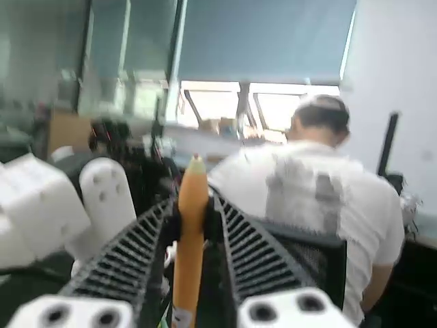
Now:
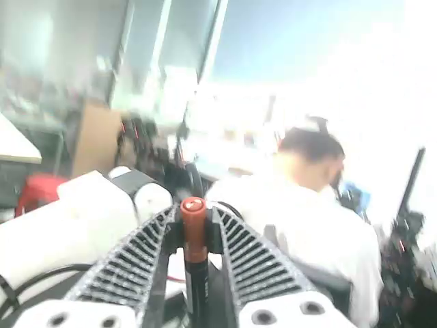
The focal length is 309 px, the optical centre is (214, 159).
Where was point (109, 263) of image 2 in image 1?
on the gripper
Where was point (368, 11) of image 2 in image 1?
out of view
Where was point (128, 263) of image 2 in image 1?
on the gripper
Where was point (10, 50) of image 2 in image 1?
out of view
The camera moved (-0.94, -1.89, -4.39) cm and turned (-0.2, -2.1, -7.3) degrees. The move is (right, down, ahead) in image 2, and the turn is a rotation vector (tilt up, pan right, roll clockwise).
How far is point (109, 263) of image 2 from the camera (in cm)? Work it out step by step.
Same point in image 1: it moves with the camera, so can't triangulate
Depth ≈ 9.1 cm
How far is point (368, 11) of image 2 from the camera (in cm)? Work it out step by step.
Same point in image 1: out of view, so can't triangulate
Depth ≈ 170.2 cm
